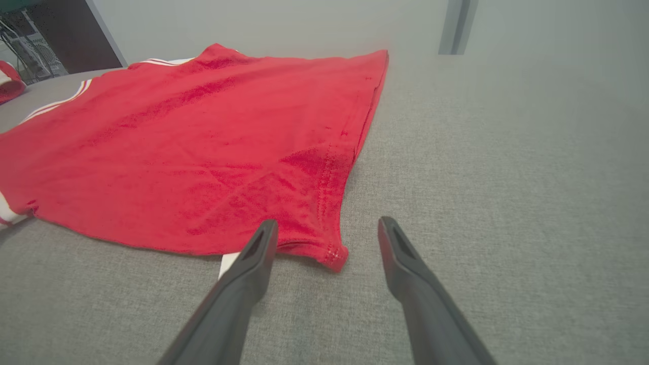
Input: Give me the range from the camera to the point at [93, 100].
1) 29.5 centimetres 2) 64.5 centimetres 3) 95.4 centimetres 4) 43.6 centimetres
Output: 1) 29.5 centimetres
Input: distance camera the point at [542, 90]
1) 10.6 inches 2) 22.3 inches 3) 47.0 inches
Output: 1) 10.6 inches
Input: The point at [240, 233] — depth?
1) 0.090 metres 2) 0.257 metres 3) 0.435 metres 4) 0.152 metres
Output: 4) 0.152 metres
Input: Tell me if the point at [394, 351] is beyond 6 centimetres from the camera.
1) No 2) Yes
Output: 2) Yes
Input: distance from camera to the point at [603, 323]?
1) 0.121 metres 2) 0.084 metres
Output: 1) 0.121 metres
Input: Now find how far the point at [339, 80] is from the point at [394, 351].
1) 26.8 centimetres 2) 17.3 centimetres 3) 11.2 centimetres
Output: 1) 26.8 centimetres
